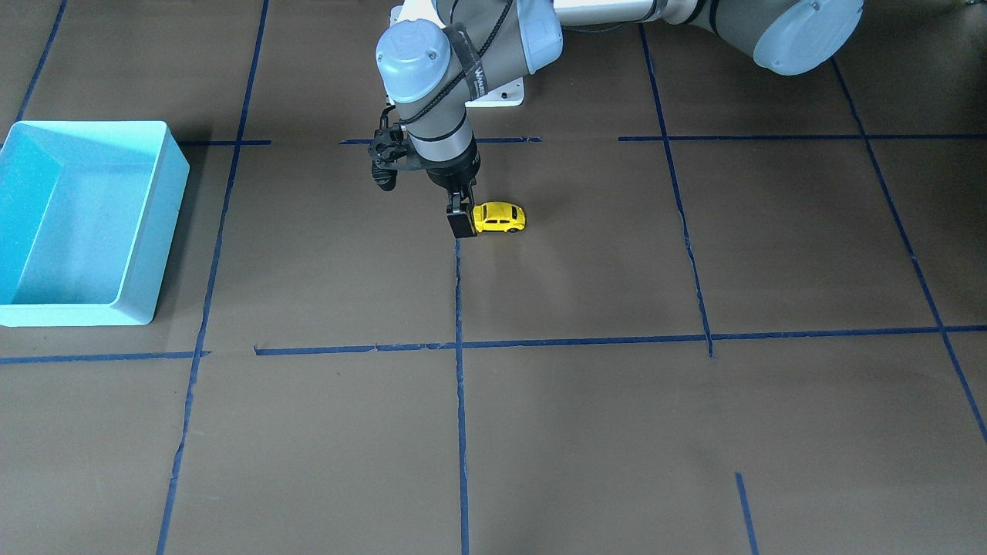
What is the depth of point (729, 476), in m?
0.766
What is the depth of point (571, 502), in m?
0.748
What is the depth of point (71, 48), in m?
1.041
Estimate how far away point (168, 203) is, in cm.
86.4
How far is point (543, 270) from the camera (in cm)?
89.0
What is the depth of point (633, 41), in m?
1.123
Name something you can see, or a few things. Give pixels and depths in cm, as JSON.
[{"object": "yellow beetle toy car", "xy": [487, 216], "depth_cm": 89.4}]
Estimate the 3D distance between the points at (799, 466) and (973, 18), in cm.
114.0
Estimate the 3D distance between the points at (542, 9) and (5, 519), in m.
0.934
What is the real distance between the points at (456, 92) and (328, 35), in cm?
67.2
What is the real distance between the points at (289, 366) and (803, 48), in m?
0.824
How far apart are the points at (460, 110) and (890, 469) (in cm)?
79.7
